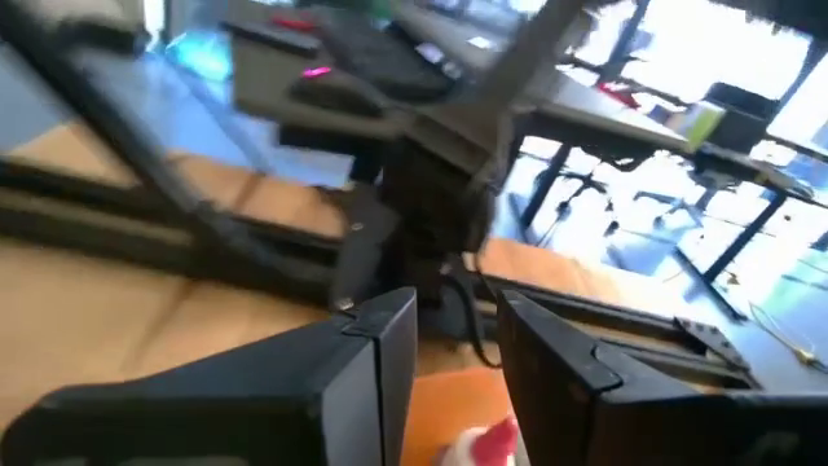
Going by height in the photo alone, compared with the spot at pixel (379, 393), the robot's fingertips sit higher.
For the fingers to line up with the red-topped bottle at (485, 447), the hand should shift 0.014 m right.
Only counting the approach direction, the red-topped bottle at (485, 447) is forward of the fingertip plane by 0.030 m.
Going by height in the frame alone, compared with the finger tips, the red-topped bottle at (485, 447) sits lower.
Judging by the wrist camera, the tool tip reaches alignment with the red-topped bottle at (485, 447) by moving down.
